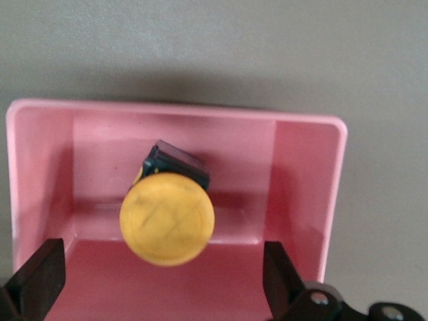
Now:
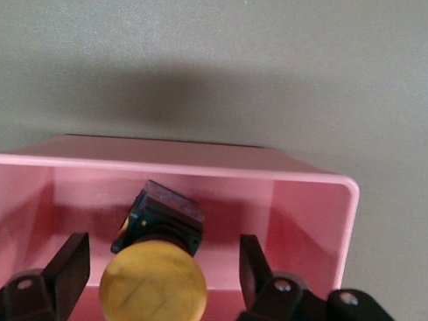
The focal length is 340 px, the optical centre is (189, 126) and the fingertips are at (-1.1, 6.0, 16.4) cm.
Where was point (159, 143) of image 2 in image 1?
[167, 103]
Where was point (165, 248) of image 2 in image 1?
[177, 178]
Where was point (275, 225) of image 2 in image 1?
[274, 180]
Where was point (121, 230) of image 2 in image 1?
[136, 177]
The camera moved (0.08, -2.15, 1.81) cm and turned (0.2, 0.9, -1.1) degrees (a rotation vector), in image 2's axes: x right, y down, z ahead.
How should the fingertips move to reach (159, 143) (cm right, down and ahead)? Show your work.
Same point in image 1: (167, 103)
Lens distortion: small
With the camera's turn undone = (167, 103) rotated by (-0.2, -0.9, 1.1) degrees = (162, 104)
Parallax in y = 104 − 143 = -39 px
Pixels from centre = 104 − 126 = -22 px
Depth = (focal length × move down − pixels from centre × move ahead) ÷ parallax = (340 × (-2.15) − (-22) × 1.81) ÷ (-39) = (-731 − (-39.82)) ÷ (-39) = -691.18 ÷ (-39) = 17.7 cm
Right of the camera = (x − centre x) × depth ÷ focal length = (159 − 189) × 17.7 ÷ 340 = -1.6 cm
Down from the camera = (y − centre y) × depth ÷ focal length = (143 − 126) × 17.7 ÷ 340 = 0.9 cm
Offset = (right, down, depth) − fingertips = (-1.6, 0.9, 17.7) − (-1.1, 6.0, 16.4) = (-0.5, -5.1, 1.3) cm
Would the fingertips close on that exact spot? no
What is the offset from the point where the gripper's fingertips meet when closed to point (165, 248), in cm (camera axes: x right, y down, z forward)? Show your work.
Same point in image 1: (177, 178)
Lens distortion: small
With the camera's turn undone = (177, 178) rotated by (-0.2, -0.9, 1.1) degrees = (171, 179)
Parallax in y = 179 − 248 = -69 px
Pixels from centre = 179 − 126 = 53 px
Depth = (focal length × move down − pixels from centre × move ahead) ÷ parallax = (340 × (-2.15) − 53 × 1.81) ÷ (-69) = (-731 − 95.93) ÷ (-69) = -826.93 ÷ (-69) = 12.0 cm
Right of the camera = (x − centre x) × depth ÷ focal length = (165 − 189) × 12.0 ÷ 340 = -0.8 cm
Down from the camera = (y − centre y) × depth ÷ focal length = (248 − 126) × 12.0 ÷ 340 = 4.3 cm
Offset = (right, down, depth) − fingertips = (-0.8, 4.3, 12.0) − (-1.1, 6.0, 16.4) = (0.3, -1.7, -4.4) cm
Would the fingertips close on that exact spot? no
